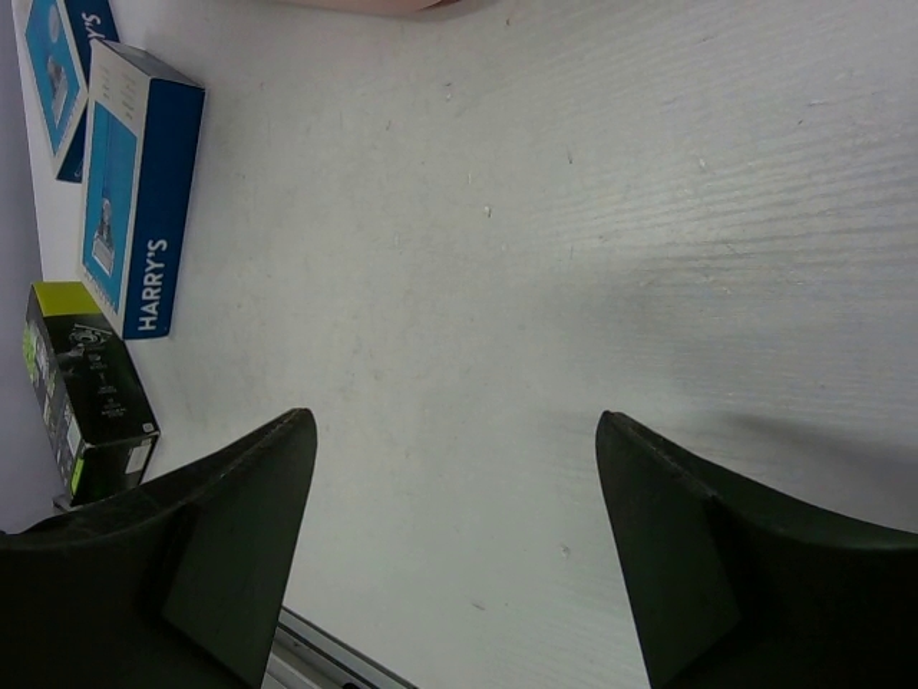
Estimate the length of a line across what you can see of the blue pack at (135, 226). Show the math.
Actual size ≈ 19.9 cm
Edge pixels: (127, 338), (149, 55)
Size in pixels = √((149 − 127)² + (338 − 55)²) = 284 px
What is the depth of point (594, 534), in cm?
19.8
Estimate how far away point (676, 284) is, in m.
0.172
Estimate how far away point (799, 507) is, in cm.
8.2
